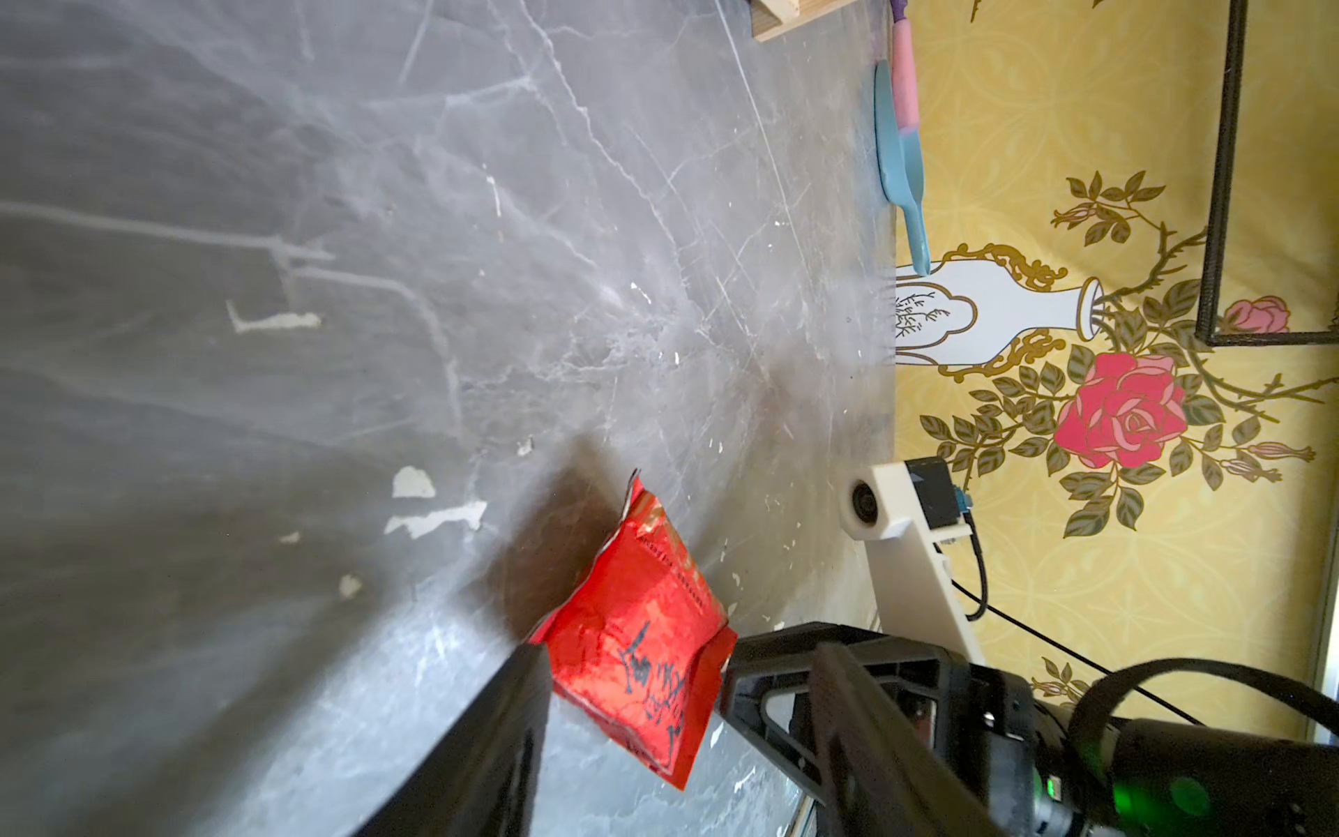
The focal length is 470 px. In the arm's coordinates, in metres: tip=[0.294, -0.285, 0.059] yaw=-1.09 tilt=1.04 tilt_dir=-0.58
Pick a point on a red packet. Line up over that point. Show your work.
Red packet: pixel (639, 640)
Spot straight below the gripper: (503, 602)
Offset right in the image ≈ 0.030 m
Offset up in the image ≈ -0.016 m
Image right, in the arm's axes = (cos(yaw), sin(yaw)) = (cos(-1.09), sin(-1.09)) = (0.462, -0.887)
Image up, in the arm's axes = (-sin(yaw), cos(yaw)) = (0.887, 0.462)
Move = offset right × image right + offset up × image up = 0.030 × (0.462, -0.887) + (-0.016) × (0.887, 0.462) = (0.000, -0.034) m
Goal = tip + move = (0.294, -0.285) + (0.000, -0.034) = (0.294, -0.319) m
Distance to move = √(0.000² + (-0.034)²) = 0.034 m
Already lined up (within 0.02 m)? 0.034 ≥ 0.02, so no
